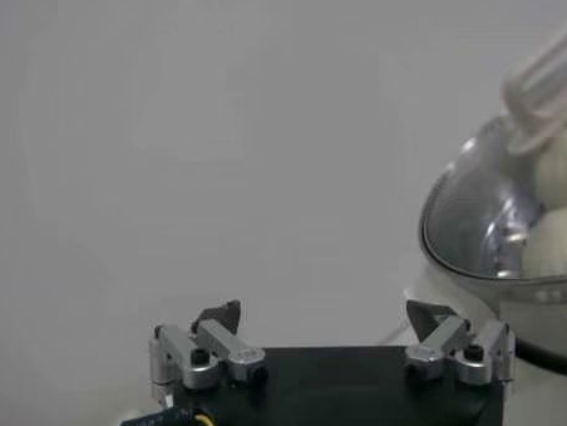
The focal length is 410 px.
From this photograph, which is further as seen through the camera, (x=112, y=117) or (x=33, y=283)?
(x=33, y=283)

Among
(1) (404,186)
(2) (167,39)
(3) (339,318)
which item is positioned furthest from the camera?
(3) (339,318)

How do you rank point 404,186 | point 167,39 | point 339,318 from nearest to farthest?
point 167,39 < point 404,186 < point 339,318

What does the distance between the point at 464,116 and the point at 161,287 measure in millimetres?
502

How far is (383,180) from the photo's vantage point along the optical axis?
1.915 feet

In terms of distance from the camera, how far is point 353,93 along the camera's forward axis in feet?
1.824

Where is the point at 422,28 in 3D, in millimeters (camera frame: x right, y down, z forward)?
(184, -245, 536)

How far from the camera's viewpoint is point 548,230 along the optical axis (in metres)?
0.258

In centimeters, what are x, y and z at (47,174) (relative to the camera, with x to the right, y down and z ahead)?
(-32.7, -5.4, 58.3)

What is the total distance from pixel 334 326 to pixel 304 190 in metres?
0.218

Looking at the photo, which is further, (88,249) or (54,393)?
(54,393)

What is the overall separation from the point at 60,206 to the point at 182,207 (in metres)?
0.171

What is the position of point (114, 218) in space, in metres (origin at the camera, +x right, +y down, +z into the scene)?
(-0.240, 0.007, 0.597)

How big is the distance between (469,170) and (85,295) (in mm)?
556

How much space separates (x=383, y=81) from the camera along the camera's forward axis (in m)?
0.552

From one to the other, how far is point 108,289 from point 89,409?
0.209 meters

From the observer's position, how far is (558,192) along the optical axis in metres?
0.309

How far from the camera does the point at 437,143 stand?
0.570 meters

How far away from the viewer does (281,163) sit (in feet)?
1.899

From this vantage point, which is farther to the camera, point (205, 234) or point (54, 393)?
point (54, 393)

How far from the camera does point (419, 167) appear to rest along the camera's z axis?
0.579 m

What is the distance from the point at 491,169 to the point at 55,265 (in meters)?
0.588

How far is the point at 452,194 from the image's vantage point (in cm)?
34.1
